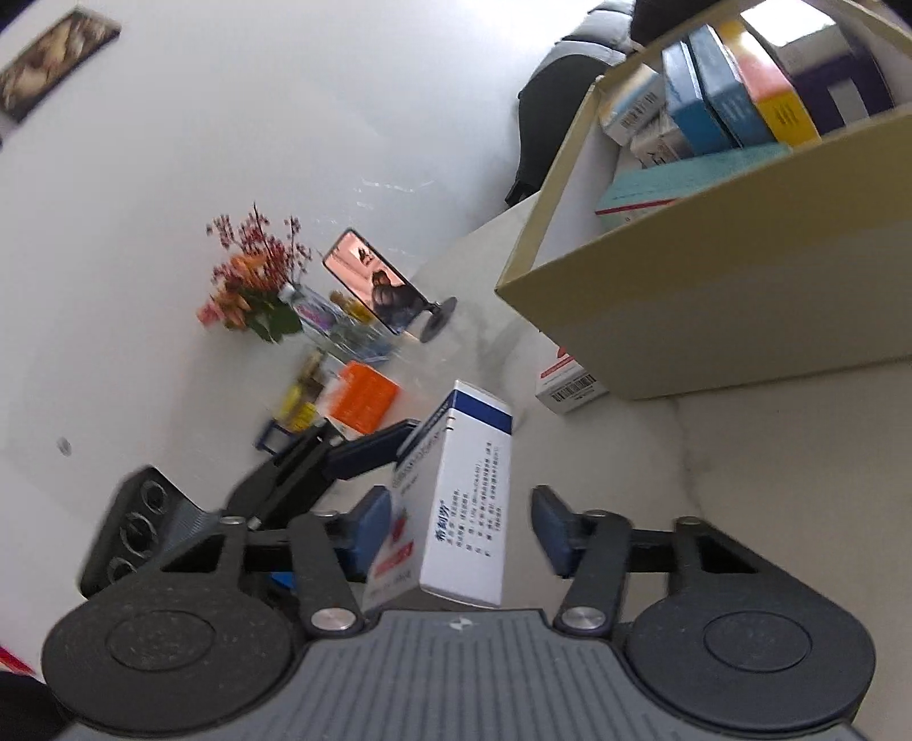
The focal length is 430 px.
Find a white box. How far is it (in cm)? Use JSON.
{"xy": [442, 554], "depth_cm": 11.3}
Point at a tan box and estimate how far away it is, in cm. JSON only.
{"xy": [780, 271], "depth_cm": 12.2}
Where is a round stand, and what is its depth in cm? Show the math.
Location: (442, 312)
Edges: (422, 342), (447, 298)
Size in the image = sqrt((447 - 422)^2 + (342 - 298)^2) = 51 px
Real size: about 8.3 cm
Depth = focal length * real size / size in the image = 430 * 8.3 / 51 = 70.0 cm
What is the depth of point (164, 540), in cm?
16.9
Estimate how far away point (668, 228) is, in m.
0.134
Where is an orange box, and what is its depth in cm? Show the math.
Location: (365, 392)
Edges: (339, 385), (385, 412)
Size in the image = sqrt((385 - 339)^2 + (412 - 385)^2) = 53 px
Real size: about 7.7 cm
Depth = focal length * real size / size in the image = 430 * 7.7 / 53 = 62.5 cm
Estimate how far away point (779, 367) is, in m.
0.165
